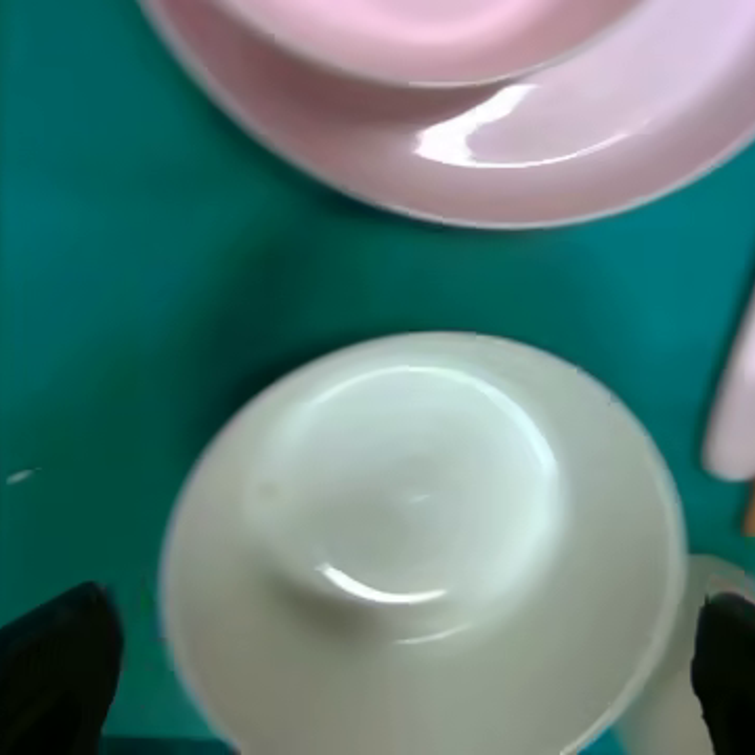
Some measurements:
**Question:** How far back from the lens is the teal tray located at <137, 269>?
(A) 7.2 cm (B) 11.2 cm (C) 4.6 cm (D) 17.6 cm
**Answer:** (D)

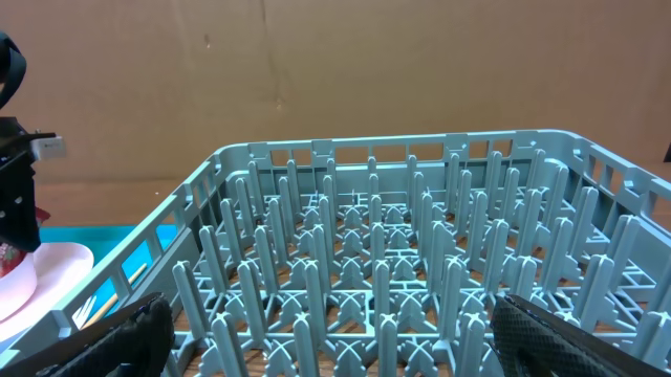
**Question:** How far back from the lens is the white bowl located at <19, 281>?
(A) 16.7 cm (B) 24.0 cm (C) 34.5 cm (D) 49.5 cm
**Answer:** (C)

